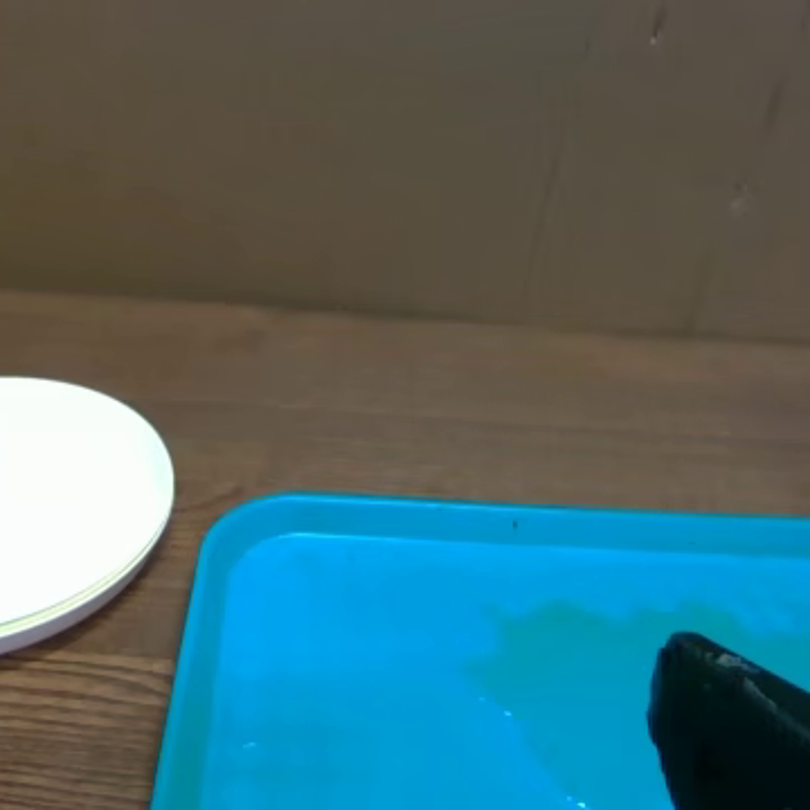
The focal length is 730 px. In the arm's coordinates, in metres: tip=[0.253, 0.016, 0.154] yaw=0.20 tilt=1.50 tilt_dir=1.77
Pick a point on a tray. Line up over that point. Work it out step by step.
Tray: pixel (232, 588)
Going straight down, the gripper lands: below the image
Error right in the image ≈ -0.020 m
Error up in the image ≈ 0.179 m
Image right, in the arm's axes = (cos(yaw), sin(yaw)) = (cos(0.20), sin(0.20)) = (0.980, 0.199)
Image up, in the arm's axes = (-sin(yaw), cos(yaw)) = (-0.199, 0.980)
Move = error right · image right + error up · image up = -0.020 · (0.980, 0.199) + 0.179 · (-0.199, 0.980) = (-0.055, 0.171) m
New position = tip + move = (0.253, 0.016) + (-0.055, 0.171) = (0.198, 0.187) m
Length of the move = √((-0.055)² + 0.171²) = 0.180 m
Lined up to begin with (within 0.02 m)? 0.180 ≥ 0.02, so no
